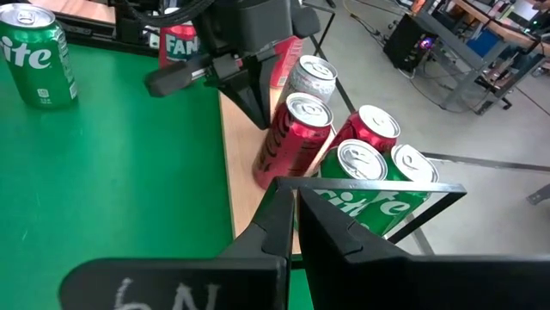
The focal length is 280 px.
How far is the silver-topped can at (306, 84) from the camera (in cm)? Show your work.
Physical size: about 6.1 cm
Edge pixels: (289, 76), (330, 95)
Size in the image = sqrt((330 - 289)^2 + (95 - 76)^2) = 45 px
Distance from the camera = focal length * physical size / size in the image = 280 * 6.1 / 45 = 38.0 cm
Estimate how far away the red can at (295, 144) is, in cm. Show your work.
Physical size: about 6.0 cm
Edge pixels: (267, 133), (317, 154)
Size in the image = sqrt((317 - 267)^2 + (154 - 133)^2) = 54 px
Distance from the camera = focal length * physical size / size in the image = 280 * 6.0 / 54 = 31.1 cm
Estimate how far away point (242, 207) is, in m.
0.34
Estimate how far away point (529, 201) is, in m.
2.17
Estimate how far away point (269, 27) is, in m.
0.21
